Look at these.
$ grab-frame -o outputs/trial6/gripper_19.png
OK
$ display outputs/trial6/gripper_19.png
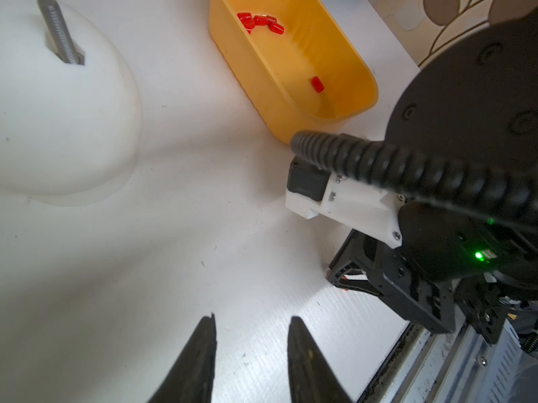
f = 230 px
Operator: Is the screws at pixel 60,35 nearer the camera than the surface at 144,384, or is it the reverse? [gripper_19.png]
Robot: screws at pixel 60,35
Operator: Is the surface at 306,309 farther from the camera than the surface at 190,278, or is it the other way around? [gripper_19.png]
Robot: surface at 306,309
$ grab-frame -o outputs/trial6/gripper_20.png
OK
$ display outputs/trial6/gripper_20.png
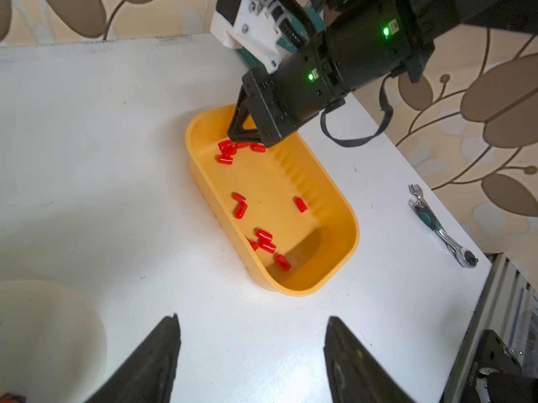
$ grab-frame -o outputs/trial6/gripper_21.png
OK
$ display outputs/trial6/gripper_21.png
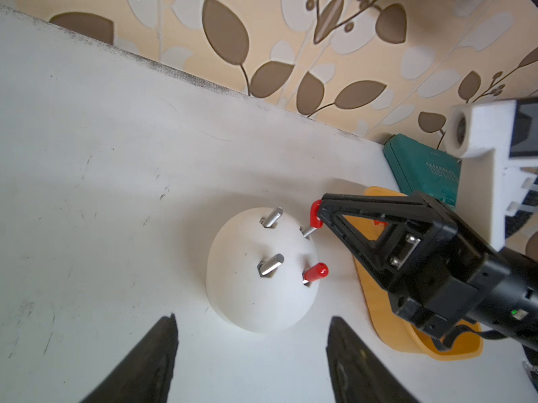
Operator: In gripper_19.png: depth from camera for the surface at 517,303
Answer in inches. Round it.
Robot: 14
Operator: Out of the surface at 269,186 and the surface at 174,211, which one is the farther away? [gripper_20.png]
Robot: surface at 269,186
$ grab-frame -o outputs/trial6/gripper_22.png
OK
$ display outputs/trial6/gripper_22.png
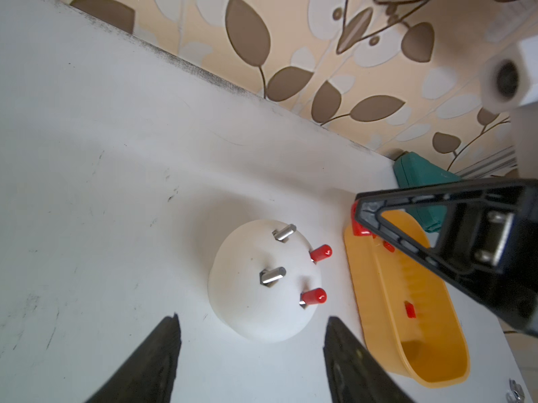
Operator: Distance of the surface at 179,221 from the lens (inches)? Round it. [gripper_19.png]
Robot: 8
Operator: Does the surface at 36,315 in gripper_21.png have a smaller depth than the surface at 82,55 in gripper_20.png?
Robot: yes
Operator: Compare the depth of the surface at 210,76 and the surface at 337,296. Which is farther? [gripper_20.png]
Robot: surface at 210,76
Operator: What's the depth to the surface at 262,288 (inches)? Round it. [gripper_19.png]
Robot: 9
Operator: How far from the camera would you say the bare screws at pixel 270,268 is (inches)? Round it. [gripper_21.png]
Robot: 7
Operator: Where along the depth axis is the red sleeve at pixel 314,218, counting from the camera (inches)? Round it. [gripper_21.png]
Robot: 8
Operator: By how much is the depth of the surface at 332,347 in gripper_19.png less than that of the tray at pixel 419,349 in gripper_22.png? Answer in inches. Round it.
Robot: 7
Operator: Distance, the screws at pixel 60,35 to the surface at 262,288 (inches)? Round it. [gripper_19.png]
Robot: 9
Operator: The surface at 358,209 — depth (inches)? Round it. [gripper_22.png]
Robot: 7
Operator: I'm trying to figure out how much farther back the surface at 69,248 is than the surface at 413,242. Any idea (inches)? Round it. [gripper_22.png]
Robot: 2
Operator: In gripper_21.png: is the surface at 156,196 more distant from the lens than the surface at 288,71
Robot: no
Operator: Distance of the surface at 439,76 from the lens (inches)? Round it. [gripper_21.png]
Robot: 22
